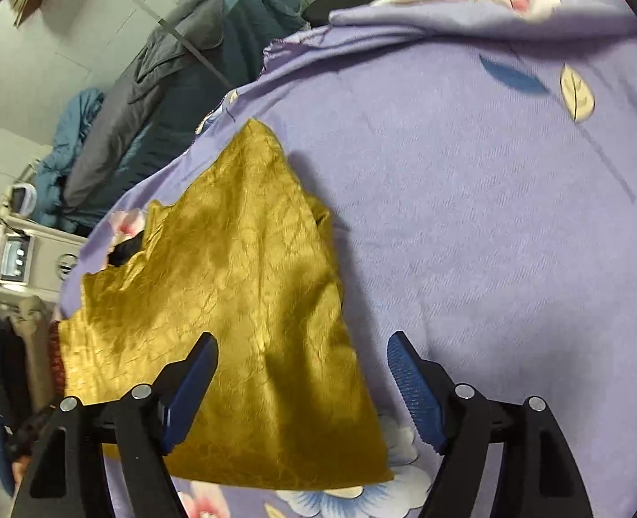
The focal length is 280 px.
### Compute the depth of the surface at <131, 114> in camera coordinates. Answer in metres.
0.614 metres

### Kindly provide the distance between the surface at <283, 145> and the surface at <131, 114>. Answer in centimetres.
72.9 centimetres

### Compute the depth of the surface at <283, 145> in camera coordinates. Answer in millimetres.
239 millimetres

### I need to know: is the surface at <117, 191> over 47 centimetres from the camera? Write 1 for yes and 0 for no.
1

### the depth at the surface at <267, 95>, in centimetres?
26.4 centimetres

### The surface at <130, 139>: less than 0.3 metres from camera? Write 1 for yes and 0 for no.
0

